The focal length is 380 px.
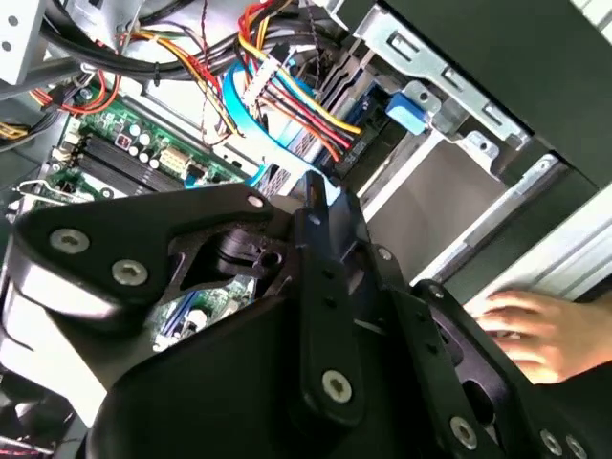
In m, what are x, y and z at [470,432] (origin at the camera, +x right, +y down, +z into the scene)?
(0.031, 0.038, 0.069)

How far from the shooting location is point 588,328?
0.380 metres

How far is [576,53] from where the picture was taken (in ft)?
0.430

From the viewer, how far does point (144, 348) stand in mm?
71

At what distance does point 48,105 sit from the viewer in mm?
252

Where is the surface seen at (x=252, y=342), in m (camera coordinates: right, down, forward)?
(-0.010, 0.023, 0.075)

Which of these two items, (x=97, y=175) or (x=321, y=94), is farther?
(x=97, y=175)

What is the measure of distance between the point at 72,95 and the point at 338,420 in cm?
30.4

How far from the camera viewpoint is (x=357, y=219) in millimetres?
140

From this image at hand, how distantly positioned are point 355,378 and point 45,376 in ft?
0.201

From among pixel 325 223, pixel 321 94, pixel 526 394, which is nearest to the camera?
pixel 526 394

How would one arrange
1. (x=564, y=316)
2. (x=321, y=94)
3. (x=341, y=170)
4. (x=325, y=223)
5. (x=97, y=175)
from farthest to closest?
(x=564, y=316) > (x=97, y=175) > (x=321, y=94) > (x=341, y=170) > (x=325, y=223)

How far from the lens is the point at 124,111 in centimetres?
29.4

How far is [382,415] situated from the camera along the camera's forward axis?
73mm

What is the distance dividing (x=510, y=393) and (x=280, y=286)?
2.44 inches

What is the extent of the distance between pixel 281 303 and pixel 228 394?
28 mm

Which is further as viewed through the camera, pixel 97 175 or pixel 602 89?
pixel 97 175

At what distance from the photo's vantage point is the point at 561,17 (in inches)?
4.95

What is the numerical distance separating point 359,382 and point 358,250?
0.062m

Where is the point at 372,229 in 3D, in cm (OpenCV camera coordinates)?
(5.7, 0.2, 31.8)

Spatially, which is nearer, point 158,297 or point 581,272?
point 158,297

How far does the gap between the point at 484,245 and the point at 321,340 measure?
127 mm

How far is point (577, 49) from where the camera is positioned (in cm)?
13.0
